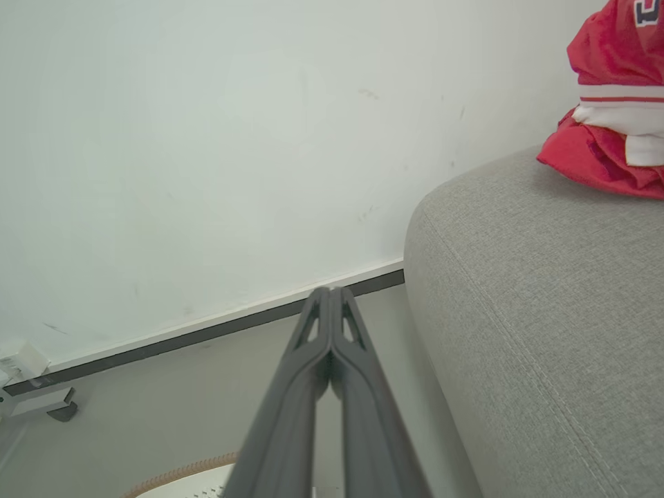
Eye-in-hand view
estimated depth of the spot at (537,123): 65.9 cm
camera range to the spot at (582,411): 18.7 cm
the spot at (406,314) distance from lens: 74.5 cm
the spot at (309,143) range from camera: 65.8 cm
the spot at (559,248) depth estimate: 26.8 cm
depth at the spot at (500,367): 24.7 cm
estimated depth of the spot at (230,214): 72.1 cm
